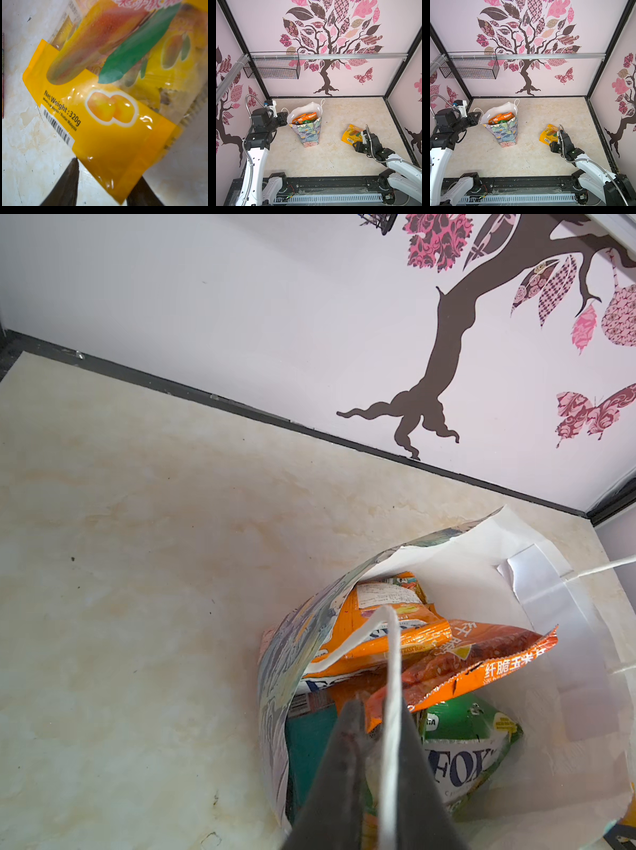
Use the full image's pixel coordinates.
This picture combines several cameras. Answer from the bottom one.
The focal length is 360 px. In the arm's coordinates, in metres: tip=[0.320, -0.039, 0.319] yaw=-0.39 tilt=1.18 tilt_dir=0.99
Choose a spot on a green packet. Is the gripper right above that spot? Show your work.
Green packet: pixel (462, 738)
Going straight down, the gripper lands at: (280, 765)
Error right in the picture: about 0.122 m
Error up in the picture: about 0.019 m
Picture right, in the arm's axes = (cos(yaw), sin(yaw)) = (cos(-0.39), sin(-0.39)) = (0.925, -0.380)
Picture up, in the arm's axes = (-sin(yaw), cos(yaw)) = (0.380, 0.925)
Move = error right * picture right + error up * picture up = 0.122 * (0.925, -0.380) + 0.019 * (0.380, 0.925) = (0.120, -0.029) m
Target = tip + move = (0.320, -0.039) + (0.120, -0.029) = (0.440, -0.068) m
Length of the move = sqrt(0.120^2 + (-0.029)^2) = 0.123 m
Lined up (within 0.02 m)? 0.123 >= 0.02, so no
